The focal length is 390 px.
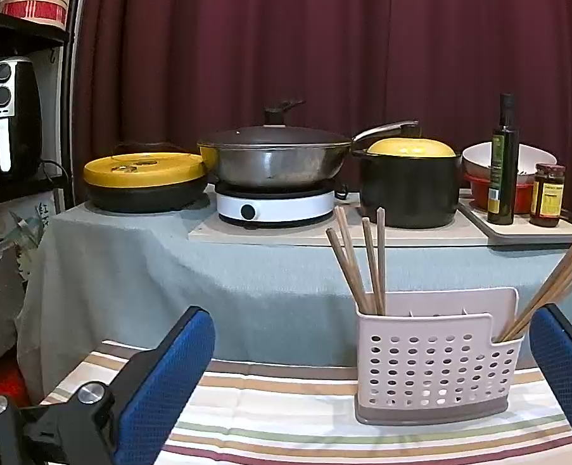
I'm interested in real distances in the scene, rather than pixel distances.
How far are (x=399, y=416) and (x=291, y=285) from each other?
296 mm

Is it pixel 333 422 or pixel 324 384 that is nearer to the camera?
pixel 333 422

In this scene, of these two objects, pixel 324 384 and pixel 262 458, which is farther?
pixel 324 384

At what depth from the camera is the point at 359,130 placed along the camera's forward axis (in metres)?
1.124

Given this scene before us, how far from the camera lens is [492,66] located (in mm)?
939

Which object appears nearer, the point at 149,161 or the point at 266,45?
the point at 149,161

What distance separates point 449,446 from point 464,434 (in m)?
0.027

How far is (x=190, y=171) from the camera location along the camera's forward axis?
31.28 inches

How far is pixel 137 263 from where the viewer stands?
26.98 inches

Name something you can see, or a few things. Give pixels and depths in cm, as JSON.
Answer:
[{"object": "holder", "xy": [436, 365], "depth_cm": 36.8}]

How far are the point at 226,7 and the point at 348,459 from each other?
113.3 cm

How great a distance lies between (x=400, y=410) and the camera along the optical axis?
391 millimetres

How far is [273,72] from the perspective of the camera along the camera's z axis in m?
1.081

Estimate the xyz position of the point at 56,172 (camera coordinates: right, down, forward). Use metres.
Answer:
(-0.669, -0.150, 0.968)

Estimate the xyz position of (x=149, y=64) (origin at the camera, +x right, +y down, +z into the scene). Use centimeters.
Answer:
(-44.4, -49.5, 107.9)

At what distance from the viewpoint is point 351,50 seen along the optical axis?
104.1 cm

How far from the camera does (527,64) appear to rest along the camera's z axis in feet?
2.926

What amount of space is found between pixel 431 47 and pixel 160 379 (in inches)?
43.82
